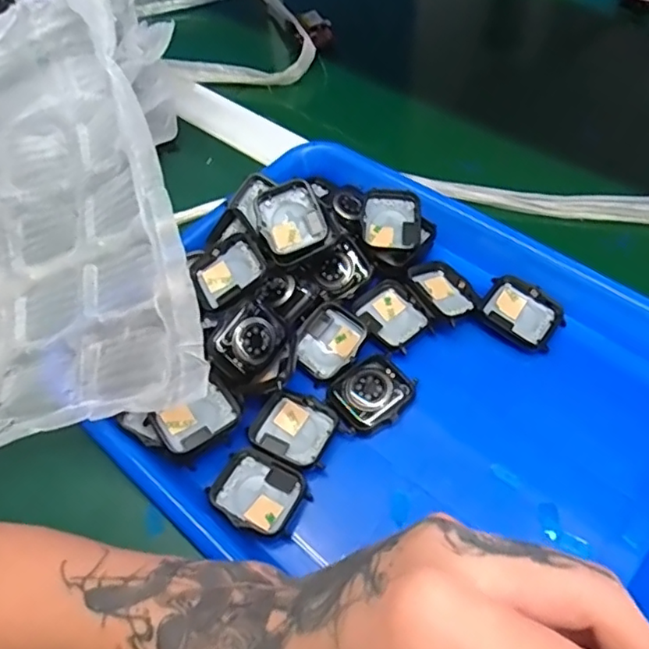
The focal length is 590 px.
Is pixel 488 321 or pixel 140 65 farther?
pixel 140 65

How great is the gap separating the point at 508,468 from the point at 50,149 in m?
0.336

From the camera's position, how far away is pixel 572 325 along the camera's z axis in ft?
1.118

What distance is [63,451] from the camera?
0.310m

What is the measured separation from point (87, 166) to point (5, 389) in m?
0.142

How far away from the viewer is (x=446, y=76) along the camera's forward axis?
2.185 m

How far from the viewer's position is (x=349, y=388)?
0.326 metres

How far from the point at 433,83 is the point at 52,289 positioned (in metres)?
2.104

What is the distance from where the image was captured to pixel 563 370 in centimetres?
32.7

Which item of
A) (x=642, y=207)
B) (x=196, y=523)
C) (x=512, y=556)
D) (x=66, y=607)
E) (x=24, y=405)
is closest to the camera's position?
(x=512, y=556)

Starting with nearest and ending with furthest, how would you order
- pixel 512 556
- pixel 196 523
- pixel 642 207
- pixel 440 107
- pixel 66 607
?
pixel 512 556, pixel 66 607, pixel 196 523, pixel 642 207, pixel 440 107

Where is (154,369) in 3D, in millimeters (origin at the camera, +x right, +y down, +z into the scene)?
(-90, 24, 312)

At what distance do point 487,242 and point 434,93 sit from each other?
205.3cm

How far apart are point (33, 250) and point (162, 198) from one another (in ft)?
0.348

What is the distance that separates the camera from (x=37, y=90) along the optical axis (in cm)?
36.3

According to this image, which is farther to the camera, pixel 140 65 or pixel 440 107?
pixel 440 107

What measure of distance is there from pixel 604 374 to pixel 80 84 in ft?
1.179

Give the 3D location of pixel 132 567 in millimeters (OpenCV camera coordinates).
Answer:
(-76, 96, 233)

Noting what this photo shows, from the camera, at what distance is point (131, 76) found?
1.344 feet

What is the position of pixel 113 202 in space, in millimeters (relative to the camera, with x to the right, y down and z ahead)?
(-125, -72, 347)

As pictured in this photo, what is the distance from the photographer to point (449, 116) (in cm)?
234.3

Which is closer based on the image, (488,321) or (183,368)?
(183,368)

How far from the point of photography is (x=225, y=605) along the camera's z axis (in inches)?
8.20
